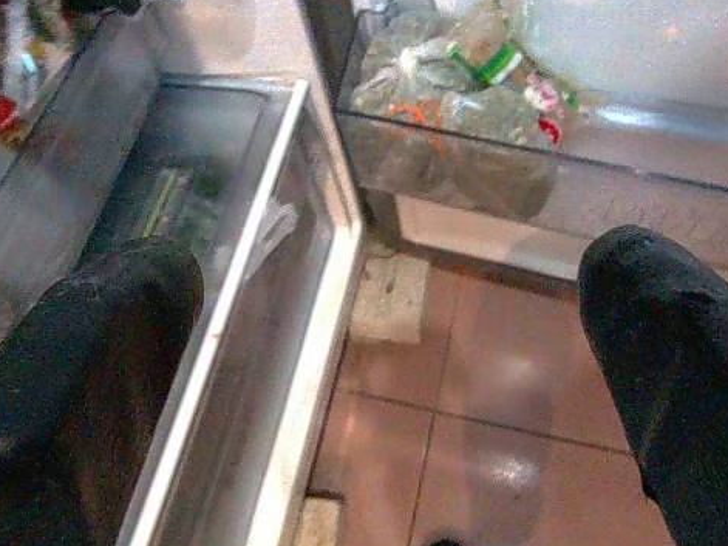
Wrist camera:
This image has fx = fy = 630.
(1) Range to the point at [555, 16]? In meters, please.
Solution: 0.399 meters
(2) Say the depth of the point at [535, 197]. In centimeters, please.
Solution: 40.1 centimeters
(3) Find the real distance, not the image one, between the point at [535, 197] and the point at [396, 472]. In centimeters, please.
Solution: 48.8 centimeters
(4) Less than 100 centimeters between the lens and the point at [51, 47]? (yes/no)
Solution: yes
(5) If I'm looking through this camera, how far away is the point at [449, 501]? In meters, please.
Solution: 0.763 meters
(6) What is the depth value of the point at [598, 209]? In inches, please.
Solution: 15.4 inches
